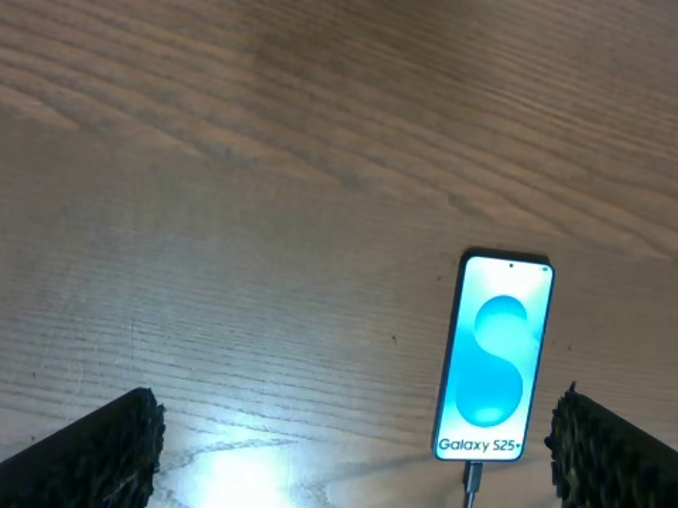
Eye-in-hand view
Q: What's the lateral misalignment of the phone near column 506, row 280 relative to the jaws? Answer in meters. Just the number. Count left as positive.
A: -0.106
Q: Report the distance the phone near column 506, row 280 lies ahead of the fingertips along the gripper's heading. Answer in meters. Just the number.
A: 0.223
